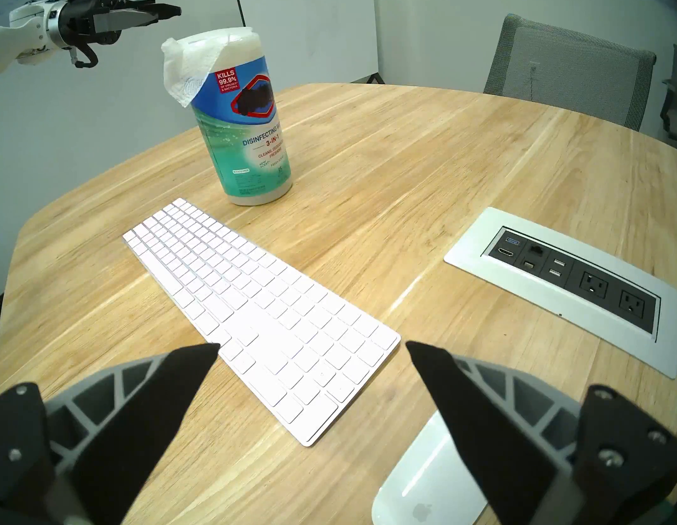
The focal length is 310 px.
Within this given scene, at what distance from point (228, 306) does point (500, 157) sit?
461 mm

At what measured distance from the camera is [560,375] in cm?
22.5

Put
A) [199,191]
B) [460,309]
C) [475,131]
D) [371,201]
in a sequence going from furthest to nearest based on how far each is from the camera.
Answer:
1. [475,131]
2. [199,191]
3. [371,201]
4. [460,309]

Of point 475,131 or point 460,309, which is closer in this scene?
point 460,309

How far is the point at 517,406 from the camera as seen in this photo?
0.07 metres

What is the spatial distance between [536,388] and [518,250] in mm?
298

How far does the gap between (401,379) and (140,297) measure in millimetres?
301

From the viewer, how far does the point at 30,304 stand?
343mm

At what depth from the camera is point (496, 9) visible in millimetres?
1795

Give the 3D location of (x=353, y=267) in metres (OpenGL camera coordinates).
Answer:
(0.017, -0.004, -0.333)

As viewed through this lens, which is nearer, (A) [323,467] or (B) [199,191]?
(A) [323,467]

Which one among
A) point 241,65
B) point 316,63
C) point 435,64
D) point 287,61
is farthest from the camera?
point 435,64

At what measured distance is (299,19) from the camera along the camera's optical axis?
1.81 metres

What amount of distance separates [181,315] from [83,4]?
0.45m

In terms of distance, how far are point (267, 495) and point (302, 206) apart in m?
0.34

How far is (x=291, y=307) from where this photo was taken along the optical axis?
0.955 ft

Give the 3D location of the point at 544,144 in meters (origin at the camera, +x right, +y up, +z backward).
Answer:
(0.356, 0.202, -0.501)

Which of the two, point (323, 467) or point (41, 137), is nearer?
point (323, 467)

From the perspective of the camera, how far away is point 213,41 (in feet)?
0.97

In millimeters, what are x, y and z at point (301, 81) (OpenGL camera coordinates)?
(-247, 1263, -2041)

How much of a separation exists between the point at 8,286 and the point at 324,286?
0.53 metres

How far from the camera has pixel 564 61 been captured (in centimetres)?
69.5

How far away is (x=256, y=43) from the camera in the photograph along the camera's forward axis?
330 millimetres
